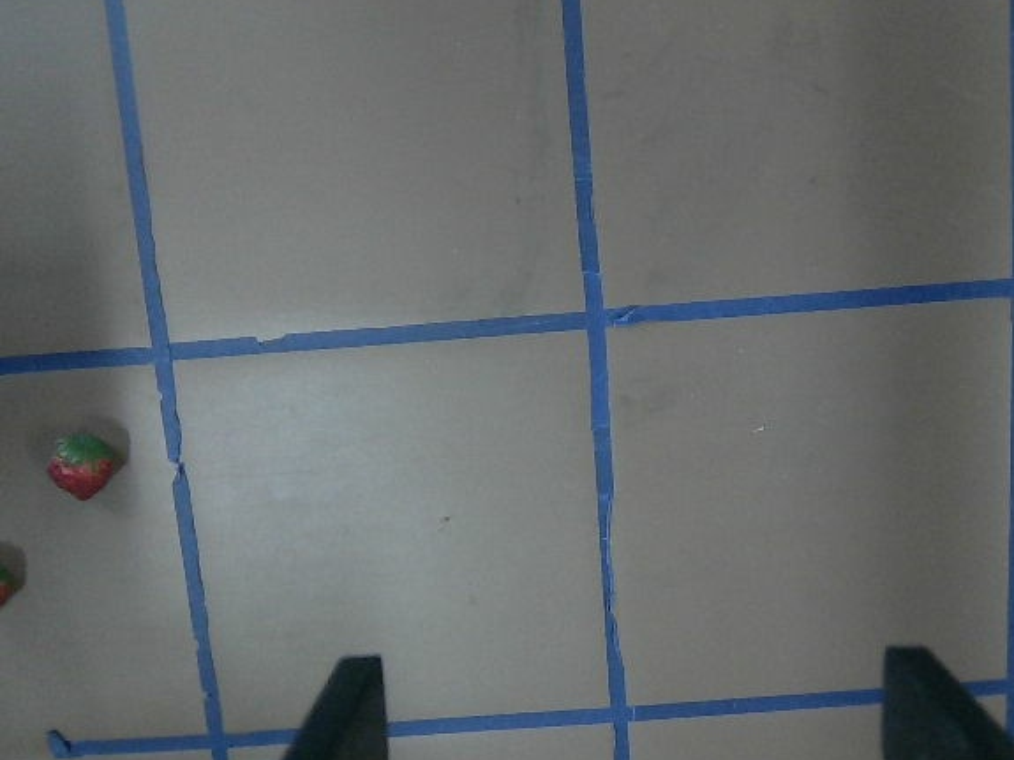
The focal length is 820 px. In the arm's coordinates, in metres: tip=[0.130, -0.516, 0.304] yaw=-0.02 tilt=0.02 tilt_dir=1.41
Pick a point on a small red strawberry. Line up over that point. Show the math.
Small red strawberry: at (83, 462)
Spot straight below the gripper: (592, 433)
Gap right in the picture ≈ -0.276 m
Gap up in the picture ≈ -0.007 m
Picture right, in the arm's axes = (cos(yaw), sin(yaw)) = (cos(-0.02), sin(-0.02)) = (1.000, -0.020)
Picture up, in the arm's axes = (-sin(yaw), cos(yaw)) = (0.020, 1.000)
Move = gap right · picture right + gap up · picture up = -0.276 · (1.000, -0.020) + (-0.007) · (0.020, 1.000) = (-0.276, -0.001) m
New position = tip + move = (0.130, -0.516) + (-0.276, -0.001) = (-0.146, -0.517) m
Length of the move = √((-0.276)² + (-0.001)²) = 0.276 m
Lined up to begin with (within 0.02 m)? 0.276 ≥ 0.02, so no
